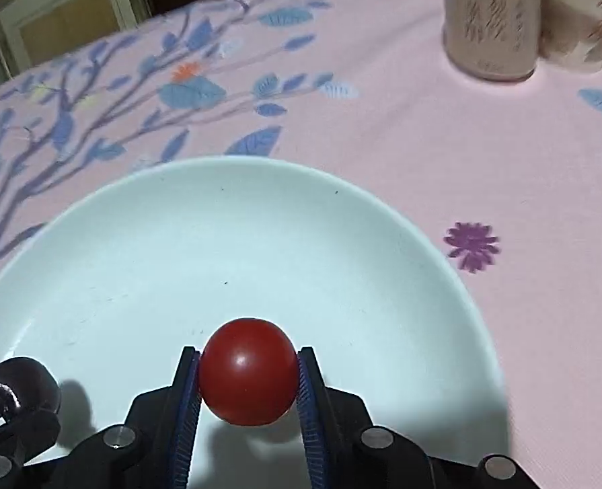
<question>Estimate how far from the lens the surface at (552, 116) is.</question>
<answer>Approx. 8.2in</answer>
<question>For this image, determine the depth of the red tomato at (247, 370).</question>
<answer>Approx. 4.1in</answer>
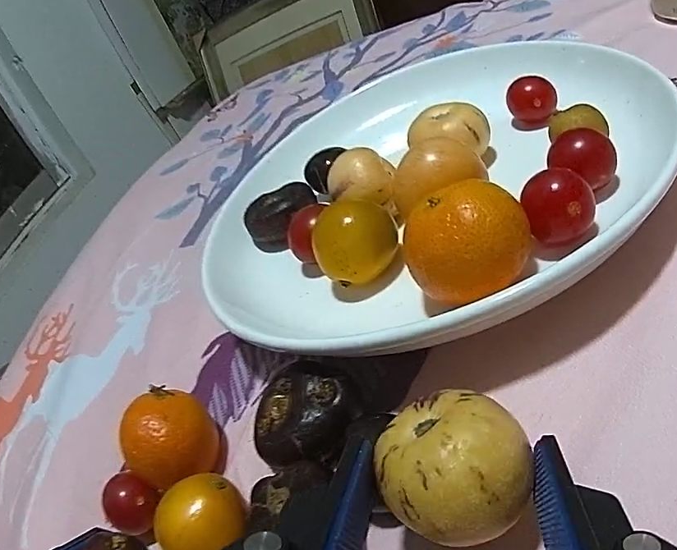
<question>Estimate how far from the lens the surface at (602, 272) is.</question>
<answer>Approx. 7.0in</answer>
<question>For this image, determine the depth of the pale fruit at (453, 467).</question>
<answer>Approx. 3.9in</answer>
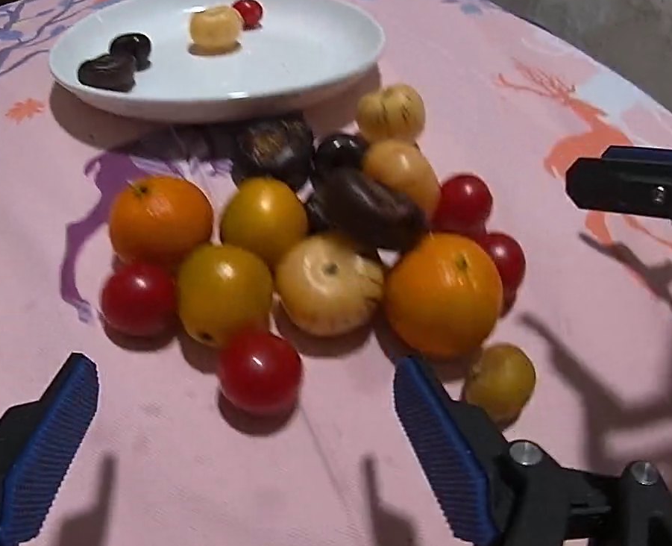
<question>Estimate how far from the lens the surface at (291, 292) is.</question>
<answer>Approx. 6.5in</answer>
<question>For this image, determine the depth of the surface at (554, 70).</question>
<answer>Approx. 15.4in</answer>
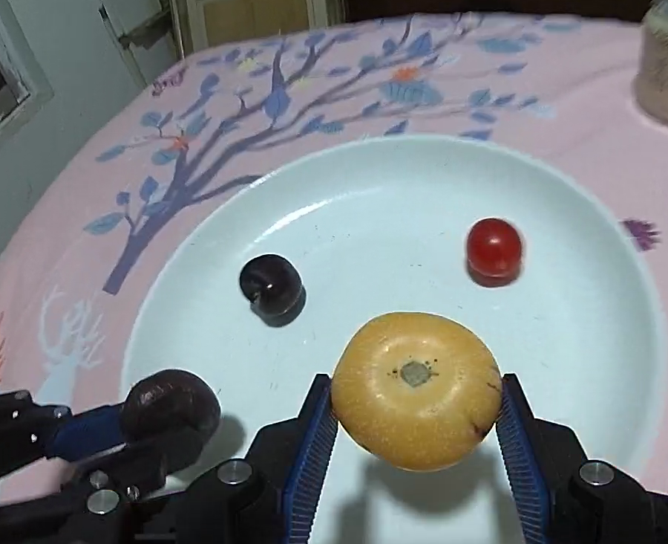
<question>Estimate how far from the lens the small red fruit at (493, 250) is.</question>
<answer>Approx. 8.1in</answer>
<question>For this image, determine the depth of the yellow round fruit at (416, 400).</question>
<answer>Approx. 3.9in</answer>
